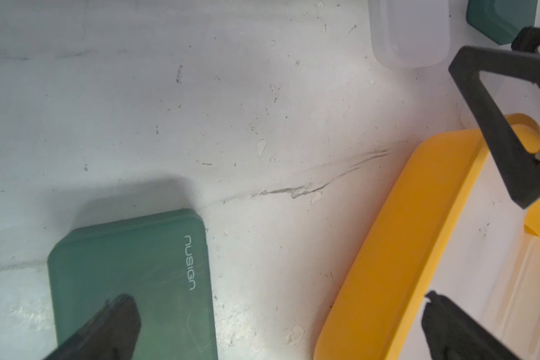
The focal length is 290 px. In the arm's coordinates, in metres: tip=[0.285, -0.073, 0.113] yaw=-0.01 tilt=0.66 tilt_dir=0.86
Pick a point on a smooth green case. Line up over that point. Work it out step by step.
Smooth green case: at (175, 340)
Spot straight below the gripper: (217, 236)
Gap right in the picture ≈ -0.027 m
Gap up in the picture ≈ -0.040 m
Picture right, in the arm's axes = (cos(yaw), sin(yaw)) = (cos(-0.01), sin(-0.01)) = (1.000, -0.010)
Picture up, in the arm's axes = (-sin(yaw), cos(yaw)) = (0.010, 1.000)
Move = gap right × picture right + gap up × picture up = -0.027 × (1.000, -0.010) + (-0.040) × (0.010, 1.000) = (-0.027, -0.040) m
New position = tip + move = (0.285, -0.073) + (-0.027, -0.040) = (0.258, -0.113) m
Length of the move = √((-0.027)² + (-0.040)²) = 0.048 m
Lined up to begin with (within 0.02 m)? 0.048 ≥ 0.02, so no
